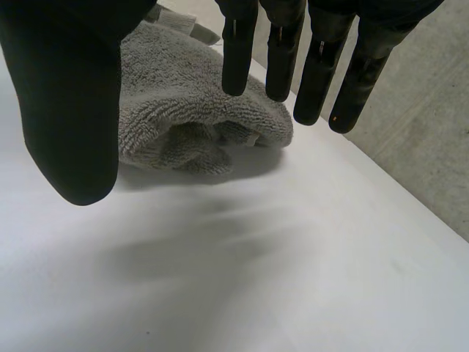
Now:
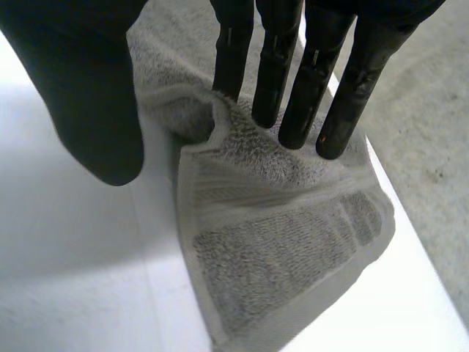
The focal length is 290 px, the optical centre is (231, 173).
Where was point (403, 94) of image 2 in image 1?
[419, 141]
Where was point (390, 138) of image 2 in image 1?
[425, 181]
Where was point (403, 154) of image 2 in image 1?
[444, 193]
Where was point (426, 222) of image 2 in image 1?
out of view
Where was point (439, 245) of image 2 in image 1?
out of view
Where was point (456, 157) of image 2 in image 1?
out of view
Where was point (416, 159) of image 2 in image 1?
[459, 194]
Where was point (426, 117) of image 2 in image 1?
[450, 155]
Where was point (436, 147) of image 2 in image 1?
out of view
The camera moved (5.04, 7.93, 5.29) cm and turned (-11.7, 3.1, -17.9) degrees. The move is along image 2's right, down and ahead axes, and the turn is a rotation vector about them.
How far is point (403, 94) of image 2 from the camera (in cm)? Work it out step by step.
Same point in image 1: (419, 141)
Lens distortion: small
Without the rotation = (419, 141) rotated by (11.7, -3.1, 17.9) degrees = (411, 140)
Disparity in y = 140 - 94 = 46 px
Pixels from centre = 140 - 173 = -33 px
Depth = (focal length * move down - pixels from centre * move ahead) / disparity = (290 * 7.93 - (-33) * 5.29) / 46 = (2299.7 - (-174.57)) / 46 = 2474.27 / 46 = 53.8 cm
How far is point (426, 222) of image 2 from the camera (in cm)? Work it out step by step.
Same point in image 1: out of view, so can't triangulate
Estimated depth ≈ 50.6 cm
